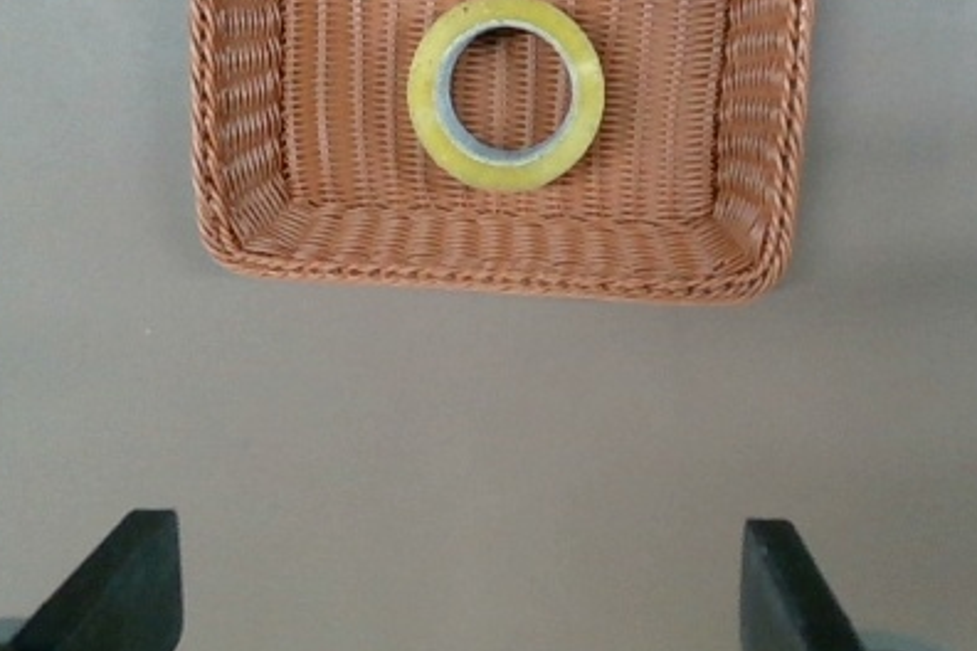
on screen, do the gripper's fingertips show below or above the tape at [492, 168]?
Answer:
below
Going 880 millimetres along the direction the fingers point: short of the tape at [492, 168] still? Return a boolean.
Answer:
false
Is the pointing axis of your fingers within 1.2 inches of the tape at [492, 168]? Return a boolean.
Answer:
false
